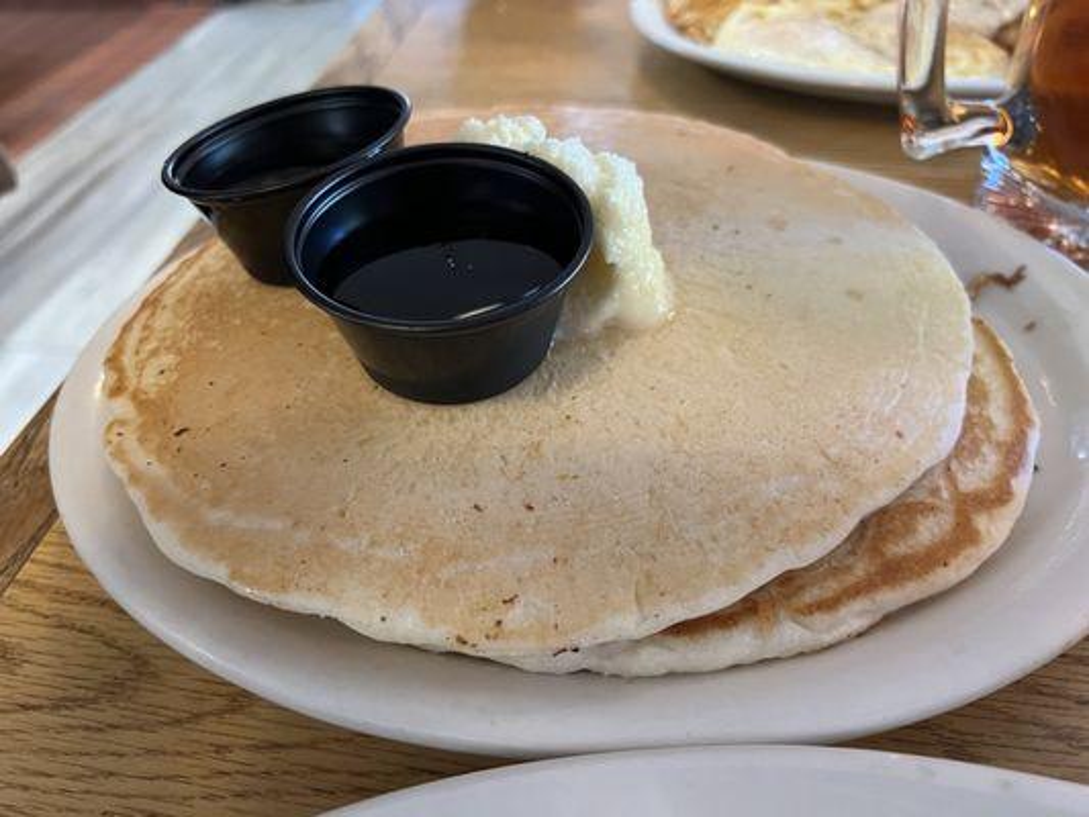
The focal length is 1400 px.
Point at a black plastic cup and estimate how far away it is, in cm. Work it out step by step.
Location: (434, 221)
Edge pixels: (287, 254), (585, 262)
Apparent size = √((585 − 287)² + (262 − 254)²) = 298 px
Real size ≈ 6.9 cm
Distance from the camera = focal length × real size / apparent size = 1400 × 6.9 / 298 = 32.4 cm
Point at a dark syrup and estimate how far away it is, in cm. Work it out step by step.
Location: (442, 278)
Edge pixels: (327, 289), (560, 270)
Apparent size = √((560 − 327)² + (289 − 270)²) = 234 px
Real size ≈ 5.3 cm
Distance from the camera = focal length × real size / apparent size = 1400 × 5.3 / 234 = 31.7 cm
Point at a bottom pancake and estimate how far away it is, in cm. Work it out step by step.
Location: (869, 556)
Edge pixels: (534, 670), (1036, 438)
Apparent size = √((1036 − 534)² + (670 − 438)²) = 553 px
Real size ≈ 11.7 cm
Distance from the camera = focal length × real size / apparent size = 1400 × 11.7 / 553 = 29.6 cm
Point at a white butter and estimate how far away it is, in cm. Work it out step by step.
Location: (618, 229)
Edge pixels: (532, 117), (654, 325)
Apparent size = √((654 − 532)² + (325 − 117)²) = 241 px
Real size ≈ 5.6 cm
Distance from the camera = focal length × real size / apparent size = 1400 × 5.6 / 241 = 32.5 cm
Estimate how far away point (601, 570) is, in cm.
28.2
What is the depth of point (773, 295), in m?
0.342
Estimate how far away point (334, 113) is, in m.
0.375
